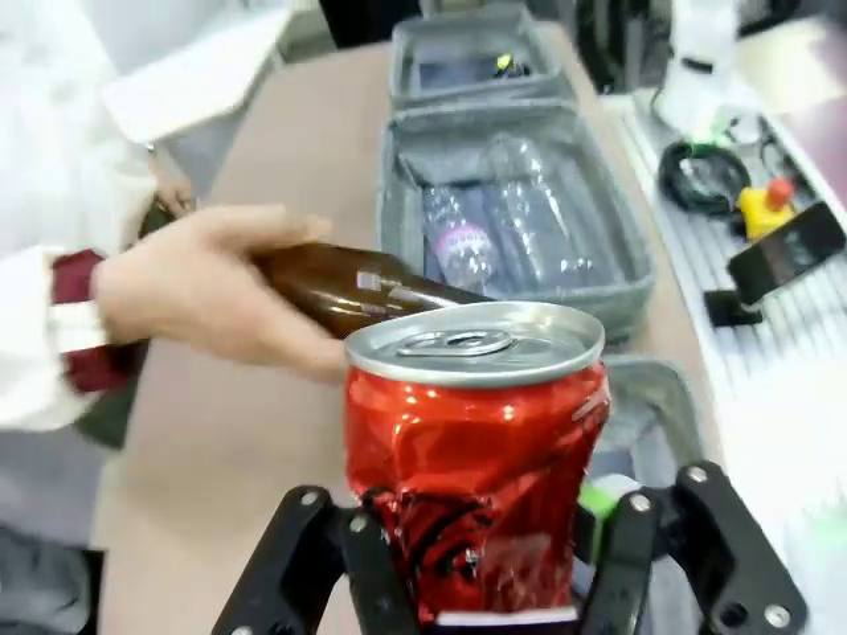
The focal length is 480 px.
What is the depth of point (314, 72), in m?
0.831
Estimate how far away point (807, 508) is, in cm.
38.9
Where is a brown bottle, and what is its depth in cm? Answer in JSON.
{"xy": [351, 290], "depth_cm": 24.1}
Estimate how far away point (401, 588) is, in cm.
8.6
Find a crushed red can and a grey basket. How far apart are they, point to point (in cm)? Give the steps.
Crushed red can: at (478, 402), depth: about 10.1 cm
Grey basket: at (440, 142), depth: about 52.7 cm
Gap in the image plane: about 22.8 cm
Depth gap = 52.7 - 10.1 = 42.6 cm
Total distance = sqrt(gap in the image plane^2 + depth gap^2) = sqrt(22.8^2 + 42.6^2) = 48.3 cm
